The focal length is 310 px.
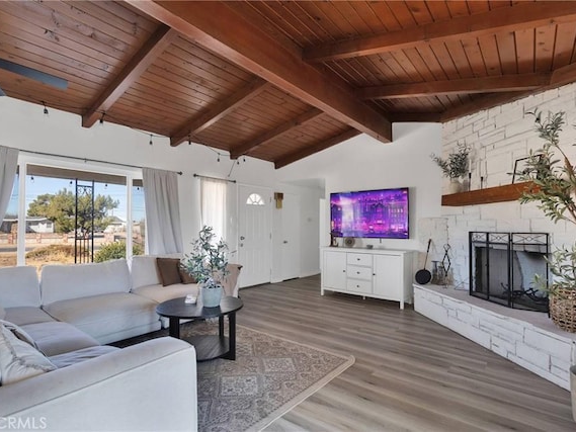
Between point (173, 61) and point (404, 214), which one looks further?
point (404, 214)

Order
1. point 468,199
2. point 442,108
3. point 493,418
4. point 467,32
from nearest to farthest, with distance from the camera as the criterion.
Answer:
point 493,418, point 467,32, point 468,199, point 442,108

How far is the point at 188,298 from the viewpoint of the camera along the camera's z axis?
309 centimetres

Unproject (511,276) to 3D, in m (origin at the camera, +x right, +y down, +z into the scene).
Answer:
(2.36, 0.64, 3.30)

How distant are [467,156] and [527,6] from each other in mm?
2166

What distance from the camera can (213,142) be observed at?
5380mm

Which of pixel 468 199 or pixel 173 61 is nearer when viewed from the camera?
pixel 173 61

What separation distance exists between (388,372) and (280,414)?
1065mm

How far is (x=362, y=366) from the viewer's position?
9.07 ft

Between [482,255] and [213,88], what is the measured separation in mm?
3860

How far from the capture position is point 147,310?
11.0 feet

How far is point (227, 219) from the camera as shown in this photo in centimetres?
569

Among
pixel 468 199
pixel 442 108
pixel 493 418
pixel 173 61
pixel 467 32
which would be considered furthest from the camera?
pixel 442 108

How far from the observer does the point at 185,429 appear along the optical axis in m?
1.54

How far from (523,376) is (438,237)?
231 cm

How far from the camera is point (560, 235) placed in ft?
9.80

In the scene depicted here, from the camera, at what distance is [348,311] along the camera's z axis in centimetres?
453

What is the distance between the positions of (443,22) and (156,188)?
3940 millimetres

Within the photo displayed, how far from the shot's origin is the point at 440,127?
15.4ft

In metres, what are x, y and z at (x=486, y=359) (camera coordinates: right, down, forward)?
(1.85, 1.34, 2.91)

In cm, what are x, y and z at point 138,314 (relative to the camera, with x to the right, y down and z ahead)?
(-159, 104, 328)

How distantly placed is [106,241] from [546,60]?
17.8 feet

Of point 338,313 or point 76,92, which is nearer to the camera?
point 76,92
